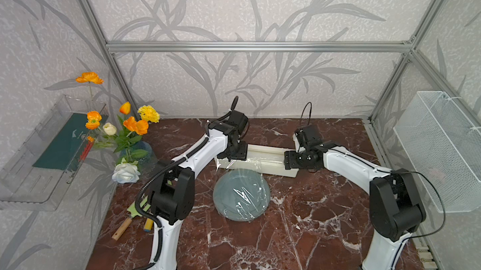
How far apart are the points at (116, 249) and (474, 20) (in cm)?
134.3
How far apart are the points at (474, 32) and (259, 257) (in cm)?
96.1
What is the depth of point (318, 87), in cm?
114.6
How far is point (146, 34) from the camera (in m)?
0.940
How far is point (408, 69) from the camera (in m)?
1.016
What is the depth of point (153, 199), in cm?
56.5
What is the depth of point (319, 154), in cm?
69.2
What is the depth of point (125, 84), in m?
1.084
